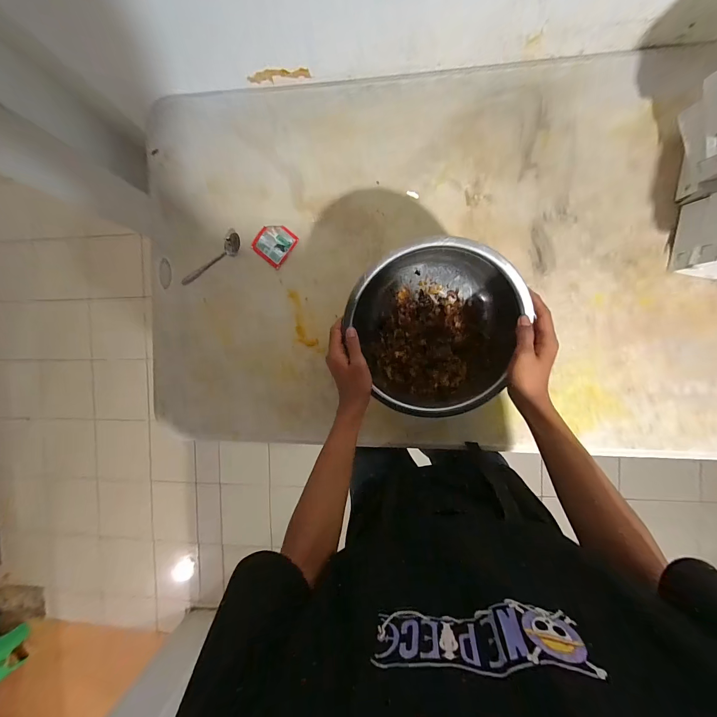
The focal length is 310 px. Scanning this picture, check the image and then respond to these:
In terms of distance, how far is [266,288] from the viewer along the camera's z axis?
66.4 cm

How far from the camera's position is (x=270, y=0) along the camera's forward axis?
0.582 meters

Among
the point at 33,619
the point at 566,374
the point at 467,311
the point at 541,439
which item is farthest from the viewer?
the point at 33,619

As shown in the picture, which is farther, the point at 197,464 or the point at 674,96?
the point at 197,464

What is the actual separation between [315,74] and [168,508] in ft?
5.759

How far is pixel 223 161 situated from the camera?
659 mm

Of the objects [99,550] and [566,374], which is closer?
[566,374]

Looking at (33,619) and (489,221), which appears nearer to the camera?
(489,221)

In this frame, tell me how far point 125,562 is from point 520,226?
86.31 inches

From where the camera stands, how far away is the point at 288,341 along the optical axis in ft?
2.211

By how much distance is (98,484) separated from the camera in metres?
1.506

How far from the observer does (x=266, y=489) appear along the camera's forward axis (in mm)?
1469

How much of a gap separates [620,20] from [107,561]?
2527 millimetres

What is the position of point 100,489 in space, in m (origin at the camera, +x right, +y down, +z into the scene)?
(-1.249, 0.636, 1.503)

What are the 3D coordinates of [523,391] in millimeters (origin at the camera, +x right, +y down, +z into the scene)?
(231, 46, 434)

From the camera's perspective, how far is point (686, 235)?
1.791 ft

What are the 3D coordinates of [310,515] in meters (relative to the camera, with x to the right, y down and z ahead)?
(-0.067, 0.218, 0.430)

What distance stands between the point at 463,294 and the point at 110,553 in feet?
6.686

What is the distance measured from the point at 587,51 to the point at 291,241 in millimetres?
643

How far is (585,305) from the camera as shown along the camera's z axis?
0.603 metres

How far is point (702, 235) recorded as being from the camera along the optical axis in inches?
20.38

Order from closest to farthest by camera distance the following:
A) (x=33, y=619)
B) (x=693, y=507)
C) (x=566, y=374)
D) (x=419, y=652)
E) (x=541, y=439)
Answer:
(x=419, y=652) → (x=541, y=439) → (x=566, y=374) → (x=693, y=507) → (x=33, y=619)

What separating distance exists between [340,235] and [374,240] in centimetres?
7.4
